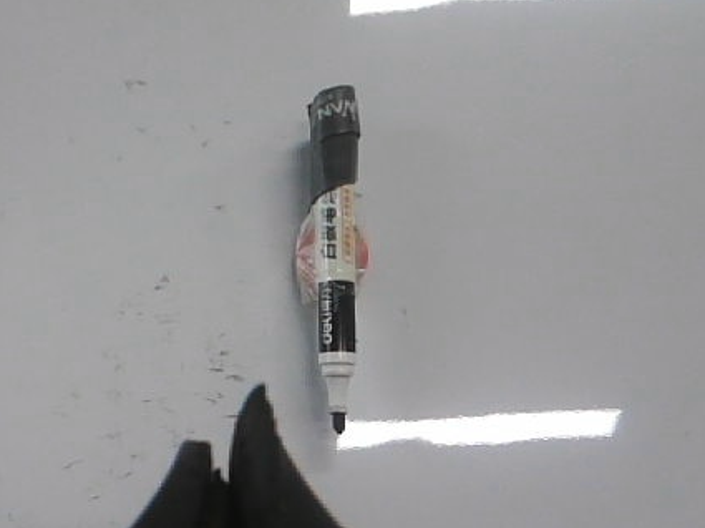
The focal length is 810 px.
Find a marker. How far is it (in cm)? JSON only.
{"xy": [330, 112], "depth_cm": 32.2}
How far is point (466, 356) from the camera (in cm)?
32.7
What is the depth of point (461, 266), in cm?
33.5
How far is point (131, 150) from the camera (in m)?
0.35
